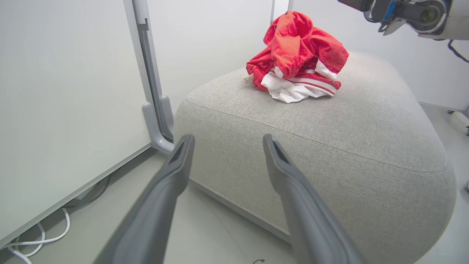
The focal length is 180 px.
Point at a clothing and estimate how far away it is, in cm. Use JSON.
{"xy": [300, 54], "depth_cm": 33.6}
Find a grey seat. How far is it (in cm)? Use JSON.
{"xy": [329, 128], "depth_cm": 29.1}
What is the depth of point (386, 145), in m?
0.257
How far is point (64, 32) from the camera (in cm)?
38.4
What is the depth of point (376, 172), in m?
0.245
